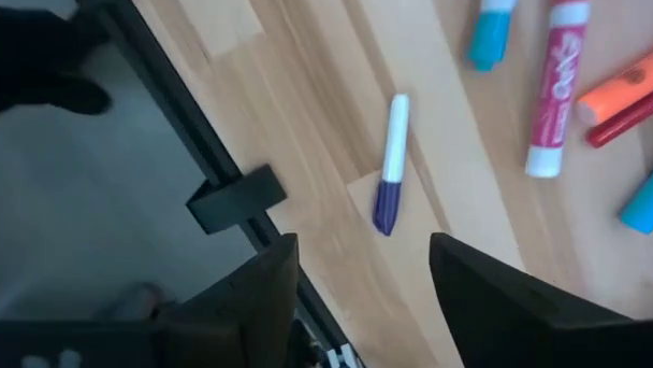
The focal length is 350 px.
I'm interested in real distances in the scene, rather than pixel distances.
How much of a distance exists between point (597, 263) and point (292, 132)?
23.3cm

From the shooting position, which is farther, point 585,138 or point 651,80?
point 585,138

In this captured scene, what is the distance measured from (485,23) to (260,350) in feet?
0.592

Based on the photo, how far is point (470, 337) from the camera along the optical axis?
80 millimetres

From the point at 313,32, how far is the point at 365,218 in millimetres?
117

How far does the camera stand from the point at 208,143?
21.1cm

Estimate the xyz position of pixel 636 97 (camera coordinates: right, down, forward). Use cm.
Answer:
(16.9, -4.7, 18.6)

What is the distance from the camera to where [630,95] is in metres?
0.185

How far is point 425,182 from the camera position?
220mm

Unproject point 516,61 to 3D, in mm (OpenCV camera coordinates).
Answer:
(107, -69, 194)

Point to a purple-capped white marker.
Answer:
[389,166]

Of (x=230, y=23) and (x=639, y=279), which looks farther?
(x=639, y=279)

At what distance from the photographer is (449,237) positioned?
10.1 centimetres

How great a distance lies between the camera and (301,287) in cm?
25.0

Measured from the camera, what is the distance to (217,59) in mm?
193

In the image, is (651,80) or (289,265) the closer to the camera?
(289,265)

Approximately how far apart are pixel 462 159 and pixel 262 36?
0.138 meters

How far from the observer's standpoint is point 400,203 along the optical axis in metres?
0.226
